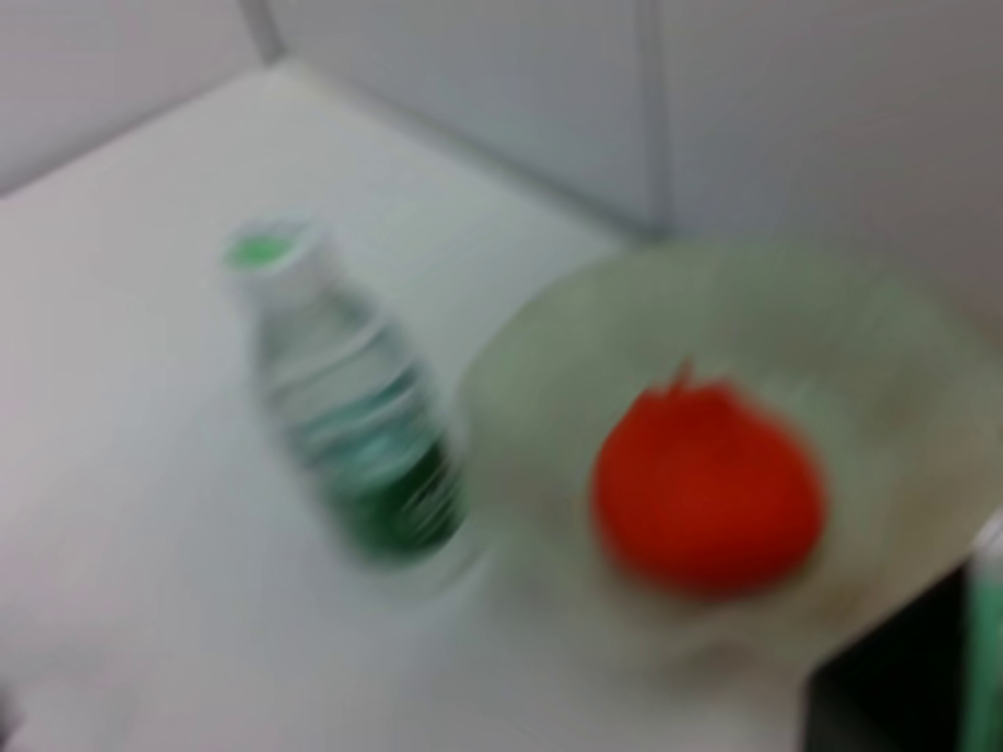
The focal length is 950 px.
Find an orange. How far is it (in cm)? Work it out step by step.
Pixel: (706, 488)
Edge pixels: (613, 429), (797, 567)
Apparent size = √((797 − 613)² + (567 − 429)²) = 230 px
Physical size ≈ 8.5 cm
Distance = focal length × physical size ÷ apparent size = 950 × 8.5 ÷ 230 = 35.1 cm
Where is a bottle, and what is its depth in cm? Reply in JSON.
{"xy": [353, 425], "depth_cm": 34.0}
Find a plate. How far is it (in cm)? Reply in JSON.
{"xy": [517, 361], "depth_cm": 40.8}
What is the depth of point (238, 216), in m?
0.60
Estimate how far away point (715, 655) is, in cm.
35.7
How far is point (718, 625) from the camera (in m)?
0.36
